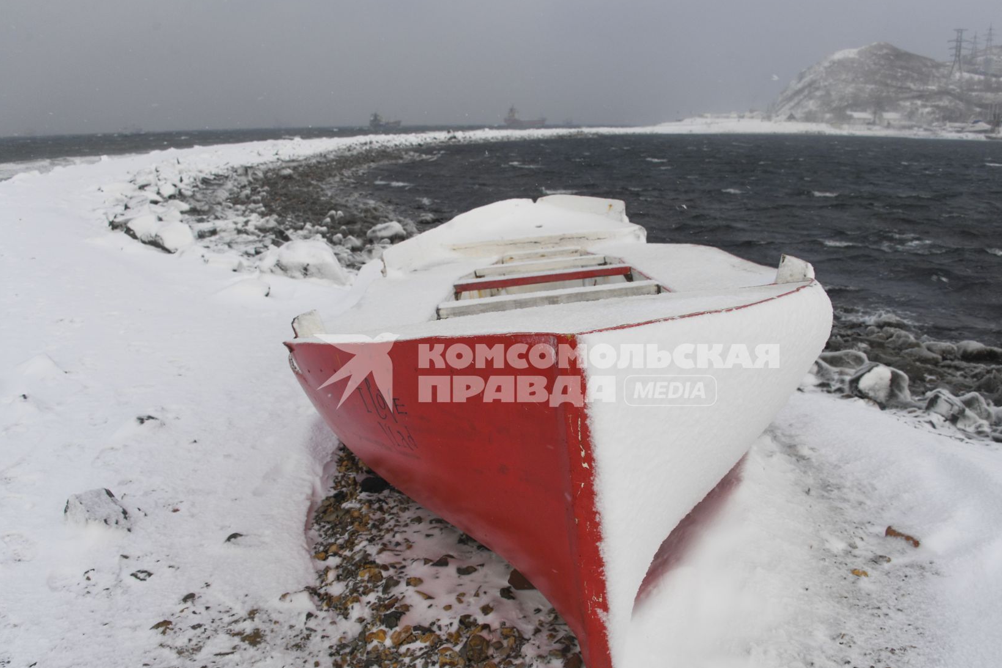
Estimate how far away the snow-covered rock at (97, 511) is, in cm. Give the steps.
Opposite edges: (64, 506), (128, 515)
True span: about 30.3 cm
Apparent span = sqrt((128 - 64)^2 + (515 - 506)^2) = 65 px
Focal length: about 590 px
Depth = focal length * true span / apparent span = 590 * 30.3 / 65 = 275.0 cm
